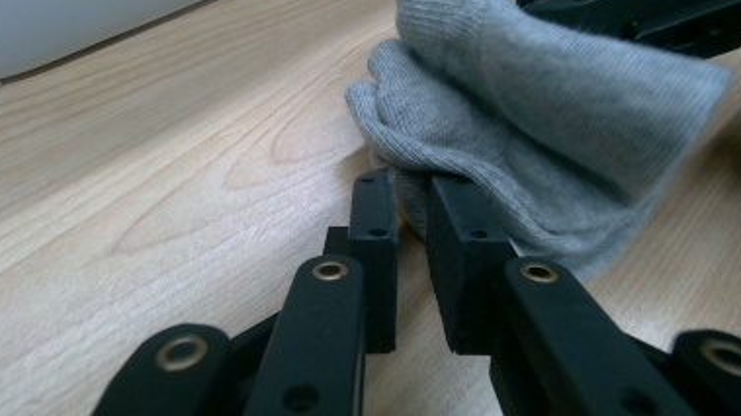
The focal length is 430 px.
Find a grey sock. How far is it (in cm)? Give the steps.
Pixel: (540, 108)
Endpoints: (373, 53), (659, 194)
Size in the image = √((659 - 373)² + (194 - 53)²) = 319 px
True size ≈ 6.5 cm
Depth = focal length × true size / size in the image = 430 × 6.5 / 319 = 8.8 cm
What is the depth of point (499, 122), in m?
0.092
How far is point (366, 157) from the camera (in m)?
0.128
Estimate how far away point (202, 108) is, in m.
0.129
